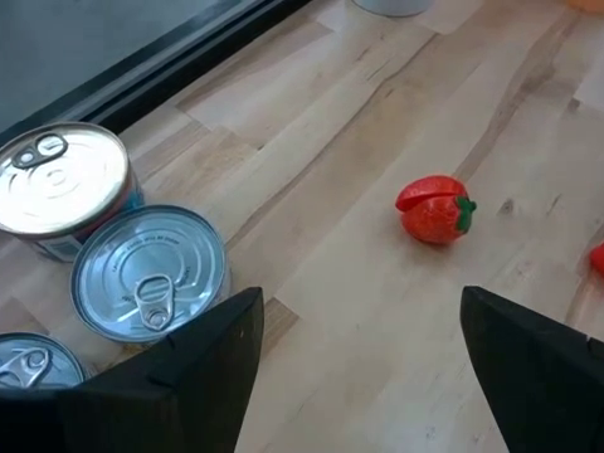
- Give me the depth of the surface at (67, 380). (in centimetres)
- approx. 21 cm
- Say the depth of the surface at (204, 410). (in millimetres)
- approx. 69 mm
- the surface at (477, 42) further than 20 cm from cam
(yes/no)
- yes
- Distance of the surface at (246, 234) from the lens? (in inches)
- approx. 11 in
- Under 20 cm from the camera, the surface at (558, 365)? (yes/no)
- yes
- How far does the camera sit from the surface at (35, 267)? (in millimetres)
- approx. 274 mm
